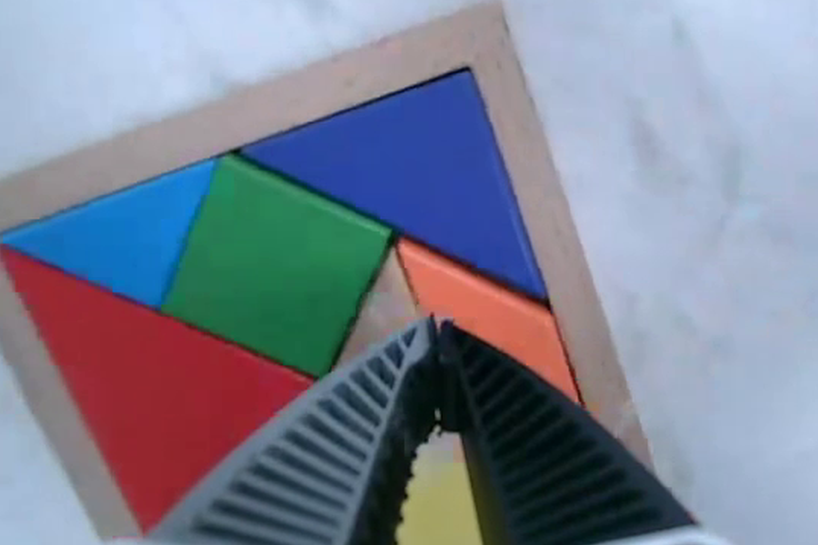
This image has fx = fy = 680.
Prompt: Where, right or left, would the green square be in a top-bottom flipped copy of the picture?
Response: Left.

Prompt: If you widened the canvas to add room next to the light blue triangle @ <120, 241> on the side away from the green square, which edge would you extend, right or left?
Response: Left.

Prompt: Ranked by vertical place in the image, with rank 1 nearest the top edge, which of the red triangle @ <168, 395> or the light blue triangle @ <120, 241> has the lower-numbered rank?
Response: The light blue triangle.

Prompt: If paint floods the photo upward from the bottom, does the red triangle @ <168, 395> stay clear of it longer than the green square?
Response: No.

